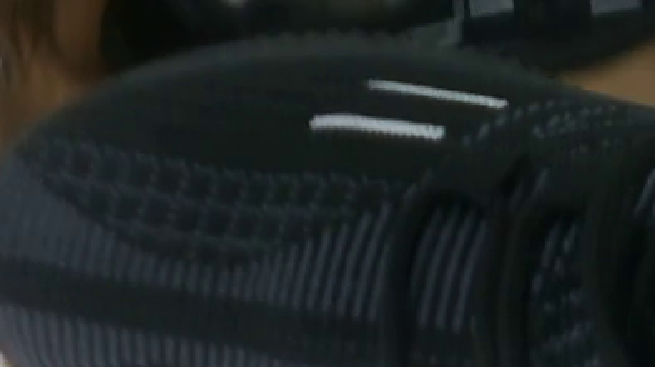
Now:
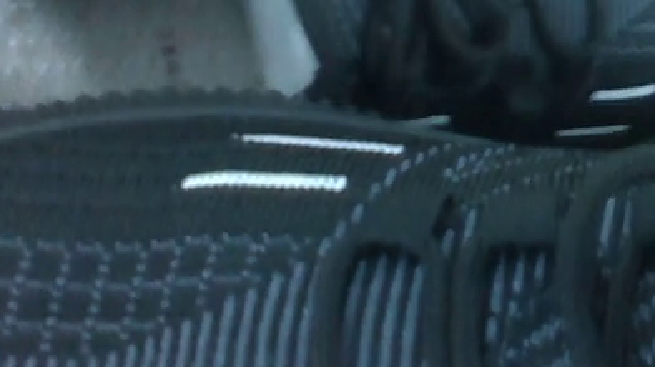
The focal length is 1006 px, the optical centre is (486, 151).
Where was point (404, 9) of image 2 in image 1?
out of view
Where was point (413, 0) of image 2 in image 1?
out of view
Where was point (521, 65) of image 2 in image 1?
out of view
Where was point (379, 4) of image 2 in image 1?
out of view
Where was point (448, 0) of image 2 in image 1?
out of view
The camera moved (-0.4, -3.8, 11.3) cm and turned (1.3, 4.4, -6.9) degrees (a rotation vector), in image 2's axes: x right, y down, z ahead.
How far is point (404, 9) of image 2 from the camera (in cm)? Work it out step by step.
Match in image 1: out of view, so can't triangulate
Depth by eye ≈ 21.7 cm
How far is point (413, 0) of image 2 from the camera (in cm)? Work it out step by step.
Match in image 1: out of view, so can't triangulate
Depth by eye ≈ 21.8 cm
